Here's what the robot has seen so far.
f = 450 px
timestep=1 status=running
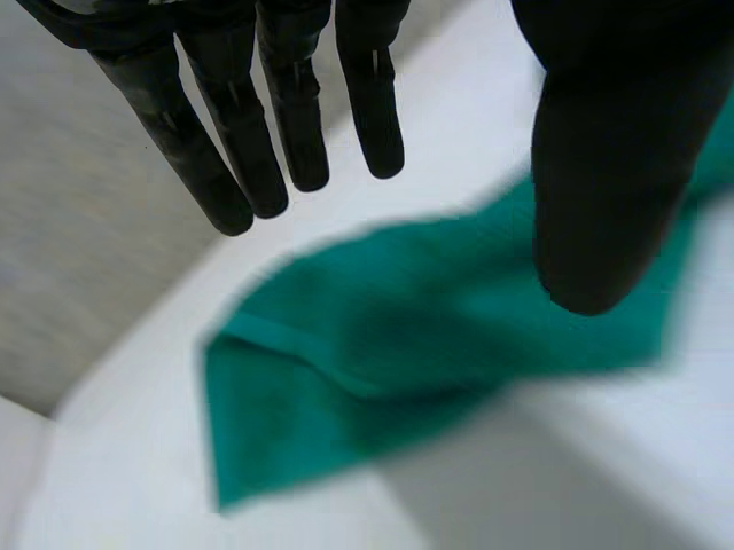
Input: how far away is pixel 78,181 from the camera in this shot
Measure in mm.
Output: 549 mm
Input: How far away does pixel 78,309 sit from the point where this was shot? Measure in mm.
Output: 594 mm
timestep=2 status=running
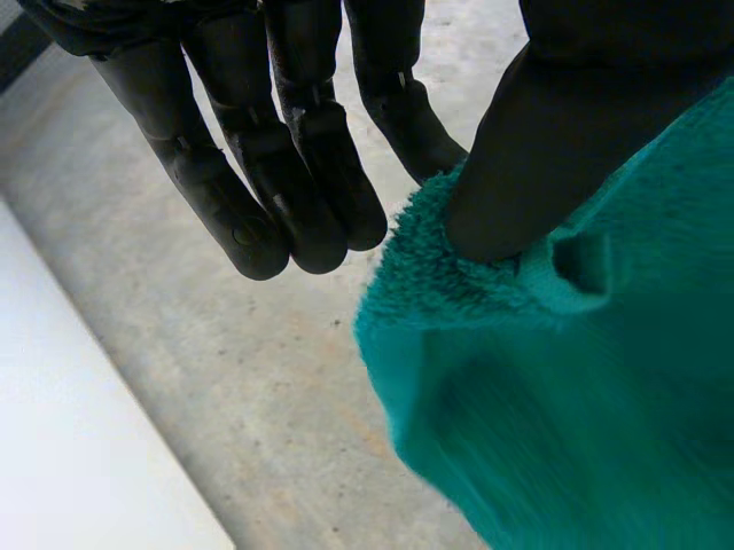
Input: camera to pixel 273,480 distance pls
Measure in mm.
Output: 593 mm
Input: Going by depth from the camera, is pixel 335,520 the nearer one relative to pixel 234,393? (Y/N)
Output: Y
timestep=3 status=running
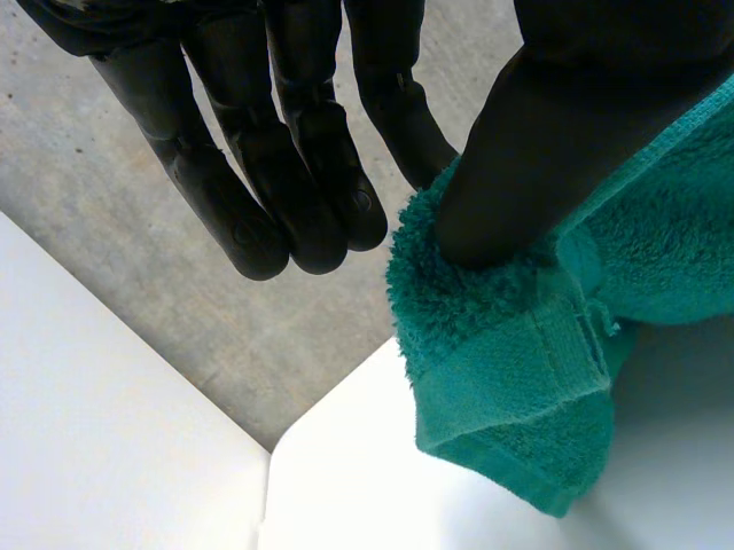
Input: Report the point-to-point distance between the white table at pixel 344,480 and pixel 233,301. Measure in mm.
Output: 294 mm
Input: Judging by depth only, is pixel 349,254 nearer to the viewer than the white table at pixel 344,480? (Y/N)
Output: N
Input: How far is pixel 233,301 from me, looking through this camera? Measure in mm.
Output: 634 mm
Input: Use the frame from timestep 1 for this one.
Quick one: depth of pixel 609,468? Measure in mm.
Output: 162 mm
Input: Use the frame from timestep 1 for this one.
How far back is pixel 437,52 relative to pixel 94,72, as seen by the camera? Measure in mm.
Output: 107 mm
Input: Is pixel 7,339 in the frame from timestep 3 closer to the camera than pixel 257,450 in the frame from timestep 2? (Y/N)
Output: Y
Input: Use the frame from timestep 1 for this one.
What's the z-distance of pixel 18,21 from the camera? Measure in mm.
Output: 481 mm
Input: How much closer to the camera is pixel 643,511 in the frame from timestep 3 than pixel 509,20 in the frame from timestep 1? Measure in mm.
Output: 321 mm
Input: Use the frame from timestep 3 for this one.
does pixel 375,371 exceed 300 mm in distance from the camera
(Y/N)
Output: Y
